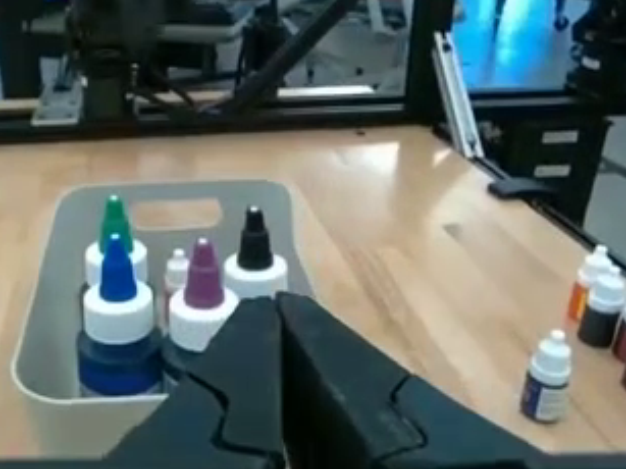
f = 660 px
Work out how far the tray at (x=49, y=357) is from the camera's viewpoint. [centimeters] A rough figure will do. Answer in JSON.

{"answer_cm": 28}

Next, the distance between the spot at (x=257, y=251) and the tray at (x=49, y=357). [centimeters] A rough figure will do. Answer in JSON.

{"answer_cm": 10}

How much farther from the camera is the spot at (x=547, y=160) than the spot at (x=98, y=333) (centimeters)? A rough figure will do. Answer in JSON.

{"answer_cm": 60}

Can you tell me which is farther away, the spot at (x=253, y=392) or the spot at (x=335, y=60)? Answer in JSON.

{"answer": "spot at (x=335, y=60)"}

